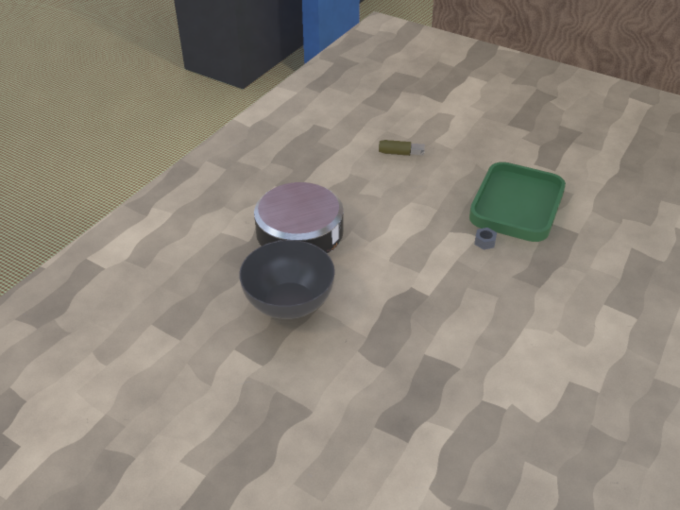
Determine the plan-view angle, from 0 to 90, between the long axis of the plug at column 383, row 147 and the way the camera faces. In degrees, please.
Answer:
82 degrees.
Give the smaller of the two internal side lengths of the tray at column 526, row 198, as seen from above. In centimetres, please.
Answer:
7.2 centimetres.
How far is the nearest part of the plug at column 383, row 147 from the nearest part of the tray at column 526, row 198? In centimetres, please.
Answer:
7.4 centimetres.
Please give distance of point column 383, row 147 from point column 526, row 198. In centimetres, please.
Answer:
16.4 centimetres.
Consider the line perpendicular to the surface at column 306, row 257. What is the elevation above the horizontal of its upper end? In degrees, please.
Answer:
22 degrees.
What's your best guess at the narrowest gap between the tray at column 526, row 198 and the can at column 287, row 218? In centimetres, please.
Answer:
12.8 centimetres.
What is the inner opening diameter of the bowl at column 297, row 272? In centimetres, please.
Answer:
8.0 centimetres.
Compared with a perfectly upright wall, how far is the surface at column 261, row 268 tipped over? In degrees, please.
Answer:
30 degrees.
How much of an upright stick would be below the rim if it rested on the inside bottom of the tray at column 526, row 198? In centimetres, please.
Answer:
0.9 centimetres.
